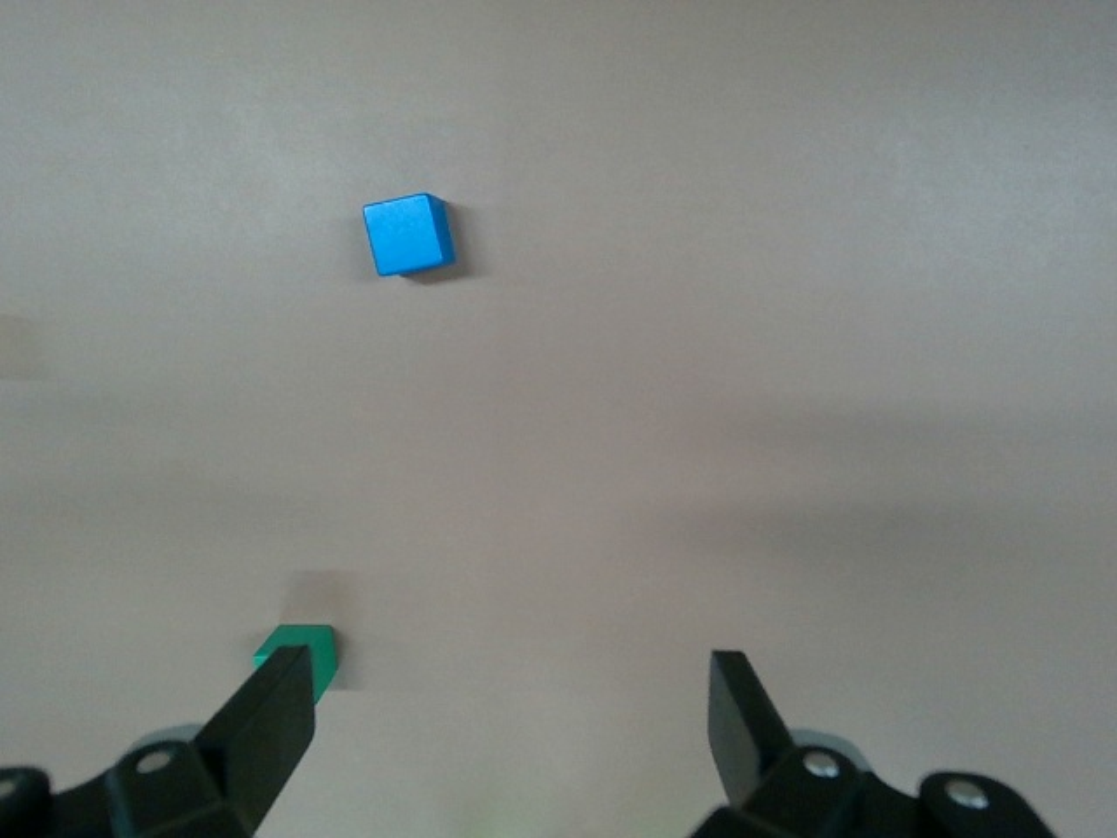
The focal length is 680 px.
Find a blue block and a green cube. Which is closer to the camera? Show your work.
Blue block: pixel (409, 227), depth ≈ 46.9 cm
Green cube: pixel (311, 632), depth ≈ 59.3 cm
Compare the depths: 46.9 < 59.3
Answer: blue block
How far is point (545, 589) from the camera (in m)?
0.586
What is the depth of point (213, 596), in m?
0.597
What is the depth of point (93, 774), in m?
0.645
